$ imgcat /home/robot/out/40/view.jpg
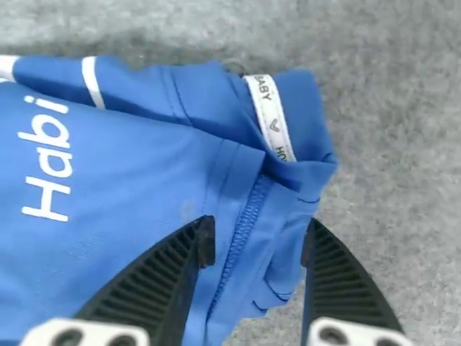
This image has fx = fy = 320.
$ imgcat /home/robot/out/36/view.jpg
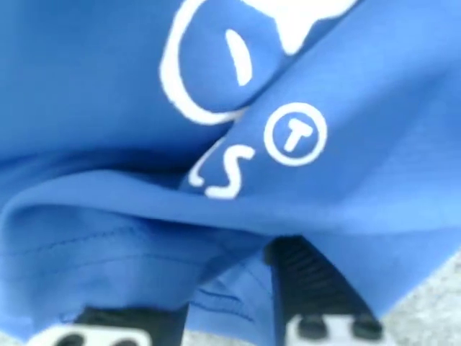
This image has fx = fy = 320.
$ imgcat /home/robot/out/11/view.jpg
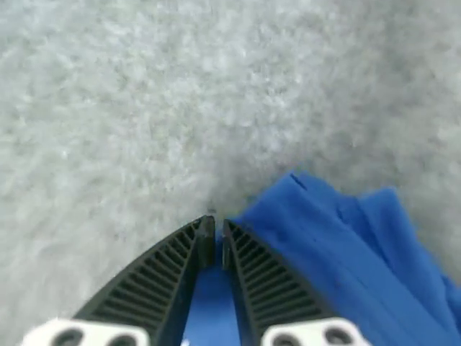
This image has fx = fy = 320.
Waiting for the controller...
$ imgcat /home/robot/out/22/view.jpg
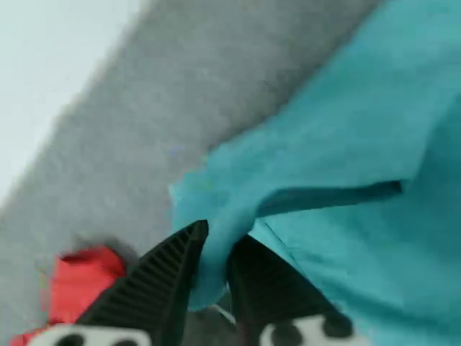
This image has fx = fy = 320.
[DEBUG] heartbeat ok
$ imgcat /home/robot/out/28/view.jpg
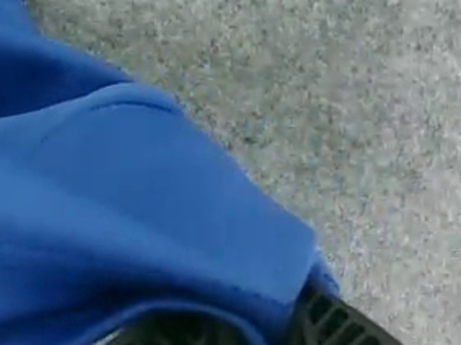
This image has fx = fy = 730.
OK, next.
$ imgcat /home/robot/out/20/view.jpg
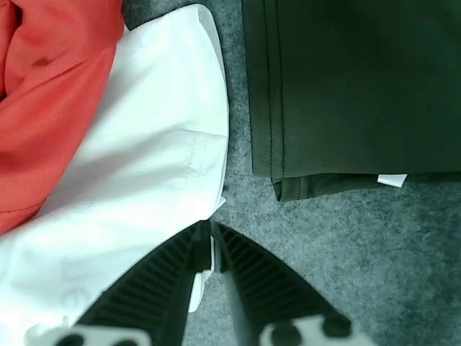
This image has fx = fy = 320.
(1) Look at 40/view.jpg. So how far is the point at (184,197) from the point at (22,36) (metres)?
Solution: 0.103
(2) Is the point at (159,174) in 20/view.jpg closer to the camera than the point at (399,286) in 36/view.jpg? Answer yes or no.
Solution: no
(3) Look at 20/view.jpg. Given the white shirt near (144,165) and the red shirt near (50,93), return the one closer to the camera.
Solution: red shirt
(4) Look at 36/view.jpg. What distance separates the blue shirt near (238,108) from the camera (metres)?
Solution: 0.103
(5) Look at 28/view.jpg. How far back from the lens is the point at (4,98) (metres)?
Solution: 0.216
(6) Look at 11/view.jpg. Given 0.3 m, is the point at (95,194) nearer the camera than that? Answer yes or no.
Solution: yes
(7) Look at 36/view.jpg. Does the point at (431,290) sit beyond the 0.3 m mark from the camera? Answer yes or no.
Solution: no
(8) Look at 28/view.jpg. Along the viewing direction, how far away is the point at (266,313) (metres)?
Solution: 0.121
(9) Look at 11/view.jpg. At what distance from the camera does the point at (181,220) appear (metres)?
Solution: 0.130
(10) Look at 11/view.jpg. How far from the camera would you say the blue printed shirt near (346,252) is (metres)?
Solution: 0.116
